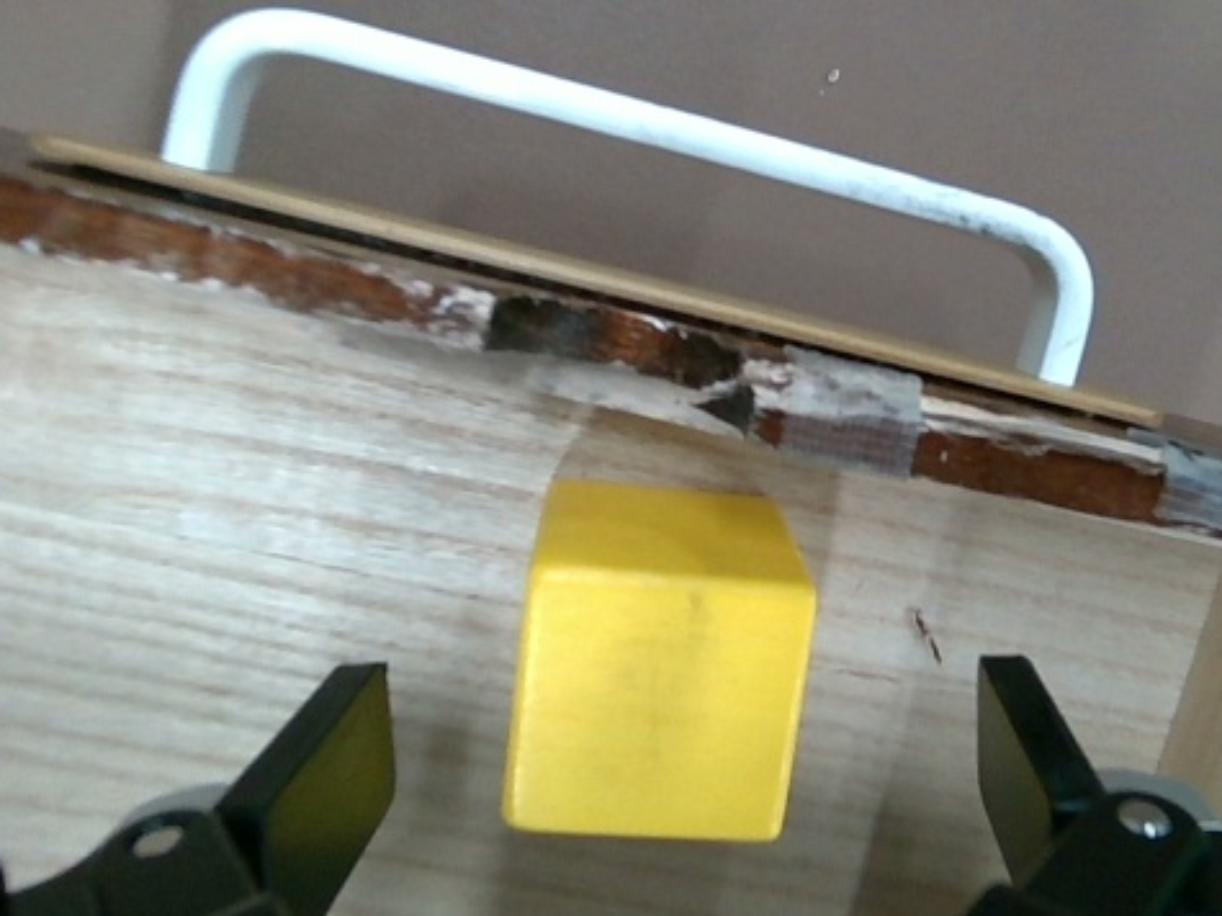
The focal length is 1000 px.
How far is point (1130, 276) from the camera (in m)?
0.344
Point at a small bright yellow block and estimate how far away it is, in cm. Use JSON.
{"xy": [670, 618], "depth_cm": 16.0}
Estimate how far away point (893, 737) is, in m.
0.225
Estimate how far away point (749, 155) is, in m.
0.172
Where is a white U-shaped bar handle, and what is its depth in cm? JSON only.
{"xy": [222, 68], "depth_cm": 16.1}
